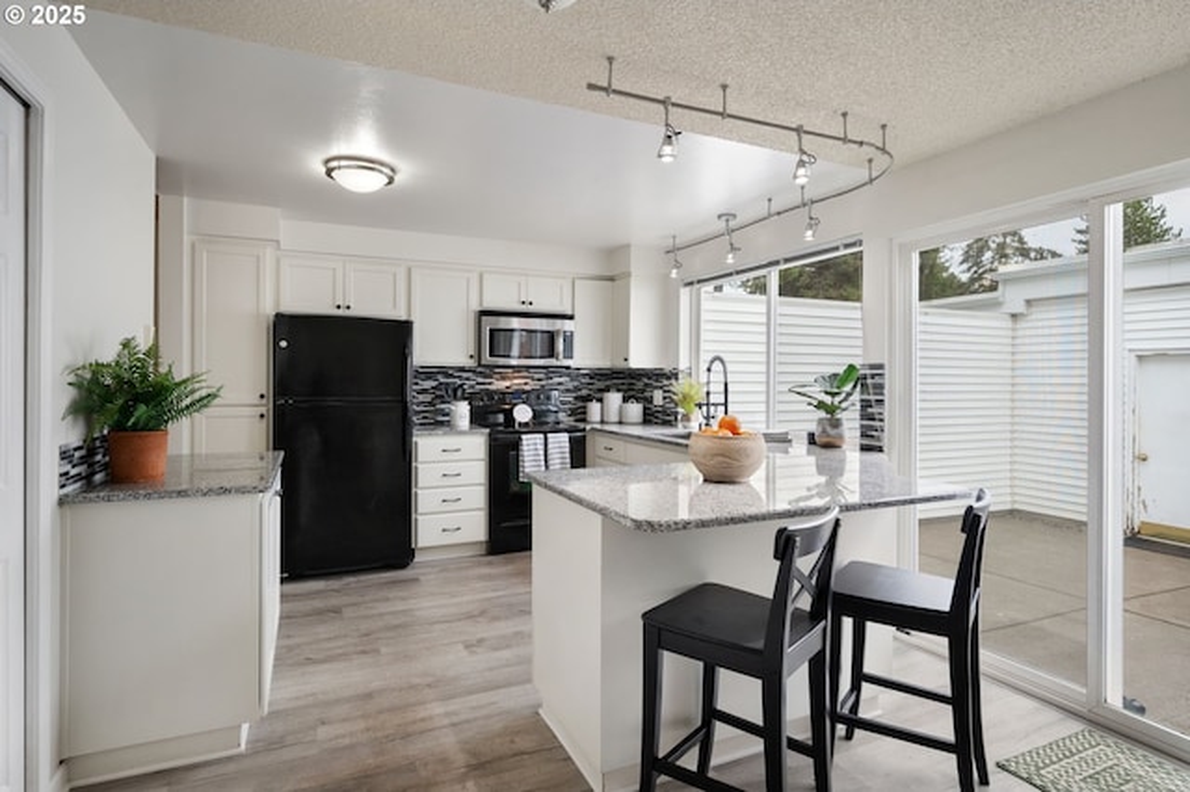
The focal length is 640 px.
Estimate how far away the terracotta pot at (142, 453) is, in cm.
221.5
